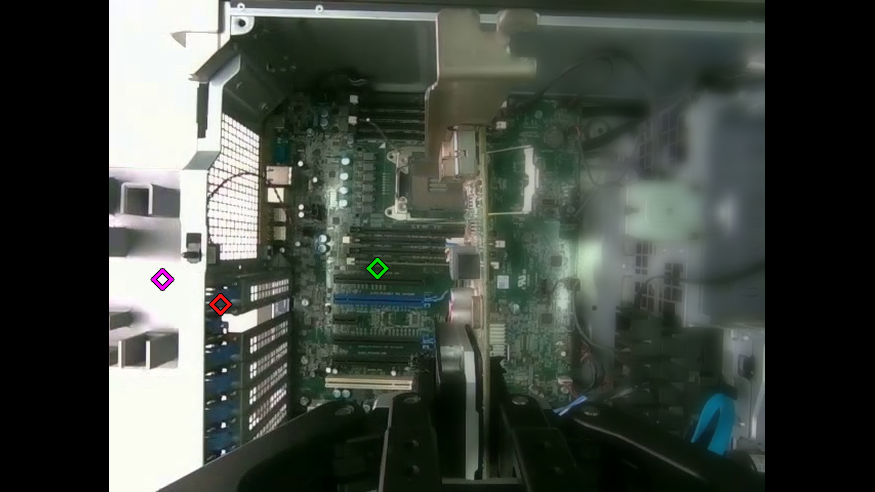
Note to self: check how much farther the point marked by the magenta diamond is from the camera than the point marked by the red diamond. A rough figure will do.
5in

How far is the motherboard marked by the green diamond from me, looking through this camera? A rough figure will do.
16in

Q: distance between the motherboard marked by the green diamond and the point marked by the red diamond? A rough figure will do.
6in

